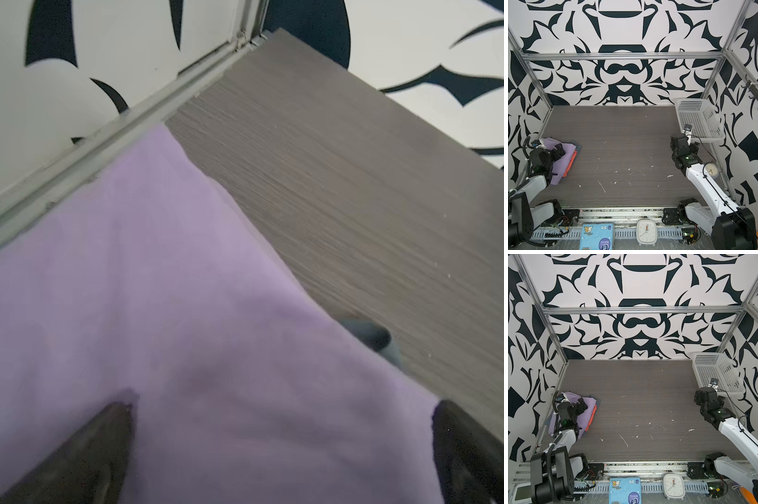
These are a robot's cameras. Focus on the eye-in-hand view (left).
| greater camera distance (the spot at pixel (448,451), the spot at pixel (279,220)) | the spot at pixel (279,220) |
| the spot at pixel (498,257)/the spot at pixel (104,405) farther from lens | the spot at pixel (498,257) |
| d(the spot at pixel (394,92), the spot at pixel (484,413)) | 0.397 metres |
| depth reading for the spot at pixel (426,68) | 0.398 metres |
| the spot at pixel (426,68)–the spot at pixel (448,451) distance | 0.462 metres |
